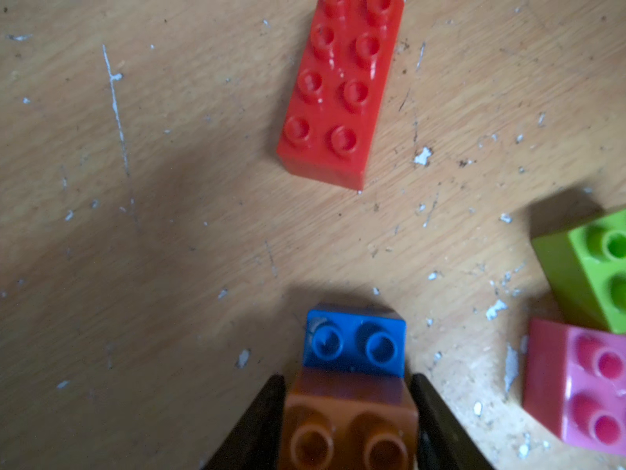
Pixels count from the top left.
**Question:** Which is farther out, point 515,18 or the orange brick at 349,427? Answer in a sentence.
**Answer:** Between point 515,18 and the orange brick at 349,427, the one lying at greater depth is point 515,18.

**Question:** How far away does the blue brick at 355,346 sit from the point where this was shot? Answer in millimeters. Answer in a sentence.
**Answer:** From where the picture was taken, the blue brick at 355,346 is about 81mm away.

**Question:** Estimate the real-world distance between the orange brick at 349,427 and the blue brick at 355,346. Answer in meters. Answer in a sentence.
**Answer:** The segment joining the orange brick at 349,427 and the blue brick at 355,346 has a length of 0.020m.

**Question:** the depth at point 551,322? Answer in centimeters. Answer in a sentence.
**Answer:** The range from the camera to point 551,322 is 7.8cm.

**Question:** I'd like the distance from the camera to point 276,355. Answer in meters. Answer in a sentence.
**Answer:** The estimated depth of point 276,355 from the camera is 0.101m.

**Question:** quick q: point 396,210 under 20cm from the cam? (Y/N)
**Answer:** Y

